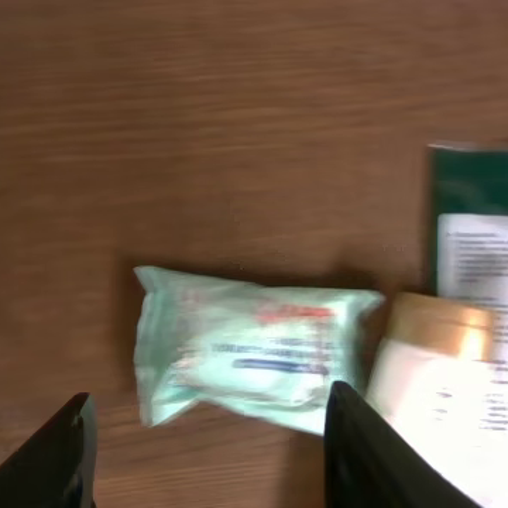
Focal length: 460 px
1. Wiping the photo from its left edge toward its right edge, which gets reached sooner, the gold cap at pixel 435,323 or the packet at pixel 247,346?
the packet
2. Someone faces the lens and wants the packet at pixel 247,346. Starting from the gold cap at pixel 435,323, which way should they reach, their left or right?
right
